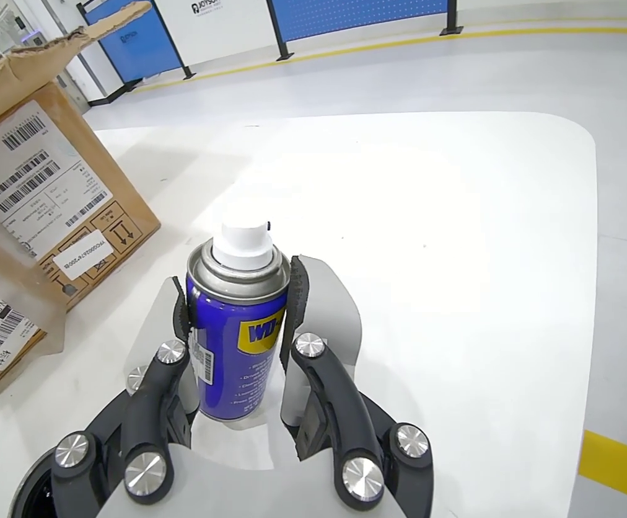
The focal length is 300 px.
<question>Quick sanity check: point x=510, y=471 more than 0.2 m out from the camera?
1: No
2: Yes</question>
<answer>1</answer>
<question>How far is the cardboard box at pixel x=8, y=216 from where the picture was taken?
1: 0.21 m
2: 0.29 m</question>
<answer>1</answer>
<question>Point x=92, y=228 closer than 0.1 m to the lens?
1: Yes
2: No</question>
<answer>2</answer>
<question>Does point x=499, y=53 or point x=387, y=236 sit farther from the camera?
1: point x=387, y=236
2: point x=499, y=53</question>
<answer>2</answer>
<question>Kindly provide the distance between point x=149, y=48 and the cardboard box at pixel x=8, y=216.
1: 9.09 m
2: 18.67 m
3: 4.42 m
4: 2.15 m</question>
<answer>3</answer>
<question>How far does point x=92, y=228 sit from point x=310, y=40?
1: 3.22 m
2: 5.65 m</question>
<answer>1</answer>
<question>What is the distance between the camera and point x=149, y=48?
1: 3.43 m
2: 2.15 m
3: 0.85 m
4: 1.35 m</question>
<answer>1</answer>
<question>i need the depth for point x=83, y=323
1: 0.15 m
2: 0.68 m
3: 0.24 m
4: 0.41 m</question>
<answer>3</answer>
